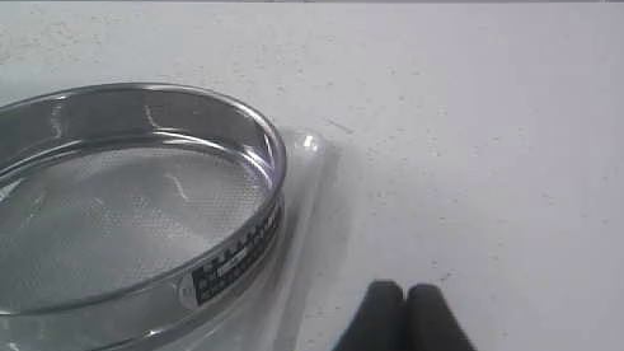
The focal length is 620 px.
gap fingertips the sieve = 0.358 m.
